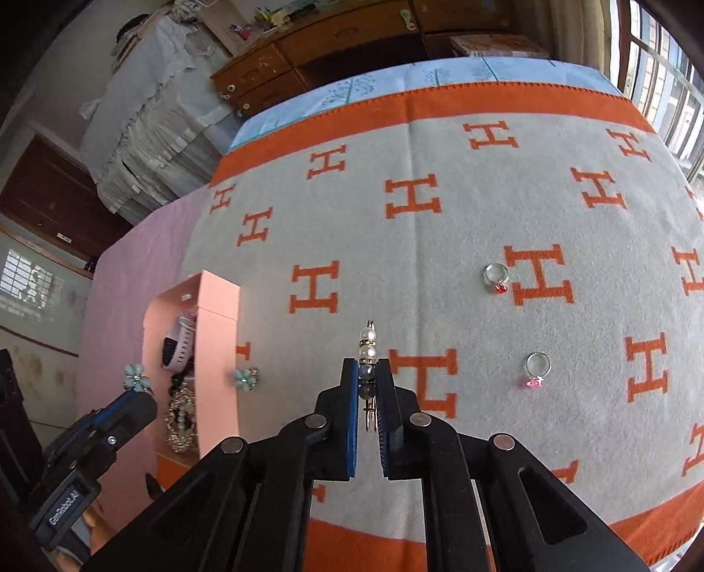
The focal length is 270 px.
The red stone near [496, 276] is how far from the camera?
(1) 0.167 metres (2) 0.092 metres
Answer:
(1) 0.167 metres
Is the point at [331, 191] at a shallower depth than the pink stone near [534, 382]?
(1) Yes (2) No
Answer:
(2) No
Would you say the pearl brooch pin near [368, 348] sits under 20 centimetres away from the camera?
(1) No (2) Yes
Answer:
(2) Yes
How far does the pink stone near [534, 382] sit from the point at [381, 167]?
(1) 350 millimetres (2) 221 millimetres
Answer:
(2) 221 millimetres
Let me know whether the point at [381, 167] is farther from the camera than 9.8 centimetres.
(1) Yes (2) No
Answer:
(1) Yes
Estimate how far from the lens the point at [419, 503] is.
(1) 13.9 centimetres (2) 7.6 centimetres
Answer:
(1) 13.9 centimetres
